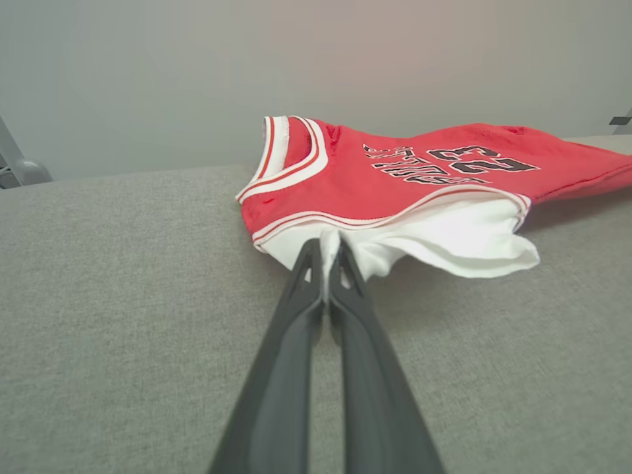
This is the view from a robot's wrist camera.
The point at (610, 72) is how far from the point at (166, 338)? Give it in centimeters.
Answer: The direct distance between the point at (166, 338) and the point at (610, 72) works out to 86 cm.
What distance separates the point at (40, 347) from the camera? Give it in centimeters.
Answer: From where the picture was taken, the point at (40, 347) is about 17 cm away.
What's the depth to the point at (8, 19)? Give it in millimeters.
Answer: From where the picture was taken, the point at (8, 19) is about 346 mm away.
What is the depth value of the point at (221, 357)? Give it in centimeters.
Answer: The distance between the lens and the point at (221, 357) is 17 cm.
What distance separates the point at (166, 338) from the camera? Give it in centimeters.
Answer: The range from the camera to the point at (166, 338) is 17 cm.
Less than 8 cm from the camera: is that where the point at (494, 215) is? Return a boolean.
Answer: False
